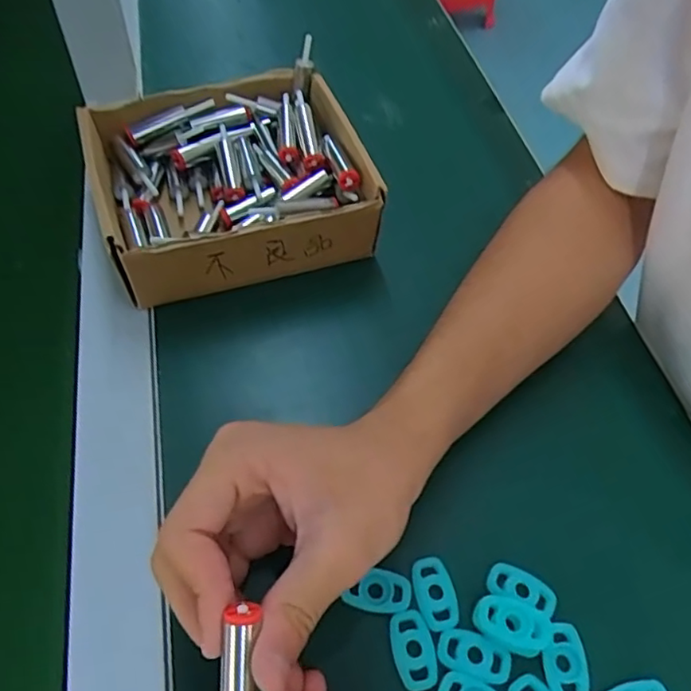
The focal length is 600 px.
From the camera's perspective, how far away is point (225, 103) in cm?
42.5

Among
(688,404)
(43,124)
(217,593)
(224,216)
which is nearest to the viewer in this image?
(217,593)

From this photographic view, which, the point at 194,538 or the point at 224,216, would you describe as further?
the point at 224,216

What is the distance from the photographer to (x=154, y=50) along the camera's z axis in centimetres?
73.5

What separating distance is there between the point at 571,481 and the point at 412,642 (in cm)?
14.3

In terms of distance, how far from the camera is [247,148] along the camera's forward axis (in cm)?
43.2

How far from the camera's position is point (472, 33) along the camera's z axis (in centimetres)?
205.9

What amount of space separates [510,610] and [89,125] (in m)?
0.372

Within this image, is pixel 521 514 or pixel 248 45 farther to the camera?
pixel 248 45

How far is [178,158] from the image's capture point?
1.338 feet

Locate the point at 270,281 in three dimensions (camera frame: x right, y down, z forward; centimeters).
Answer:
(-4.8, -4.1, 38.8)

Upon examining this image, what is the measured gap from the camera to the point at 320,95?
413 mm

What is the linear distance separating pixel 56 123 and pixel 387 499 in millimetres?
396

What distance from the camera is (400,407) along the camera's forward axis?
0.905 feet

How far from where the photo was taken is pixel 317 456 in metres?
0.247

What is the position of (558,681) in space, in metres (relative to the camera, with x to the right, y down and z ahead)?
(0.093, 0.147, 0.263)

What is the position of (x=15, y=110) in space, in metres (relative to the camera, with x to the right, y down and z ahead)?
(-0.244, -0.174, 0.446)

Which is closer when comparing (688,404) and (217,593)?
(217,593)

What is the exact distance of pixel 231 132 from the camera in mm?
431

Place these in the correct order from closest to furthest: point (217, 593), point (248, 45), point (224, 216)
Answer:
point (217, 593) → point (224, 216) → point (248, 45)

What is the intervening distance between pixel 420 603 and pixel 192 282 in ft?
0.716

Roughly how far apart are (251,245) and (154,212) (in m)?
0.089

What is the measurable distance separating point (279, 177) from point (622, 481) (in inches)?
11.11
